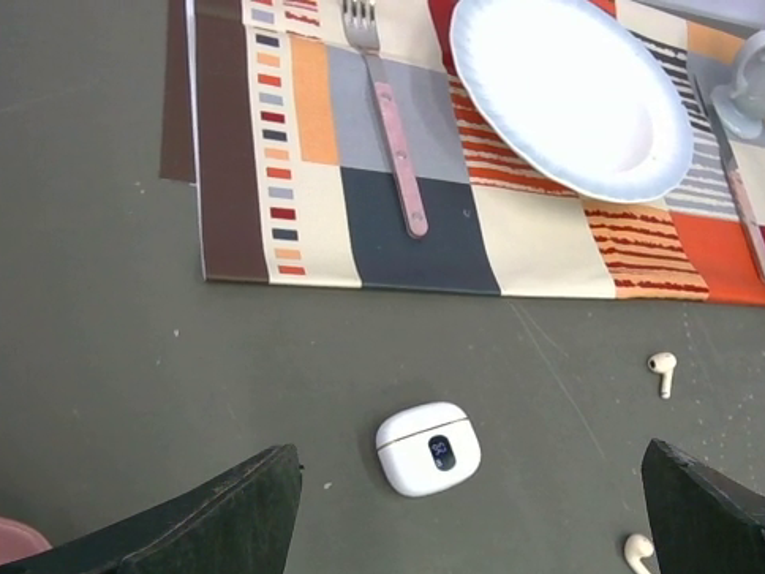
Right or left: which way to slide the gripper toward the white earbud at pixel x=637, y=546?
Right!

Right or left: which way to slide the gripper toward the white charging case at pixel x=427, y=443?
Left!

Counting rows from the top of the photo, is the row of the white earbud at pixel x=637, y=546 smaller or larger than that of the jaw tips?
The row number is larger for the white earbud at pixel x=637, y=546.

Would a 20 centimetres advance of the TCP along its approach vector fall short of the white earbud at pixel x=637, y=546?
no

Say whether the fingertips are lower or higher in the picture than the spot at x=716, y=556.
The fingertips are higher in the picture.

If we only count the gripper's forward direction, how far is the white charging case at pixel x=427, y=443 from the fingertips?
Still 9.6 centimetres.

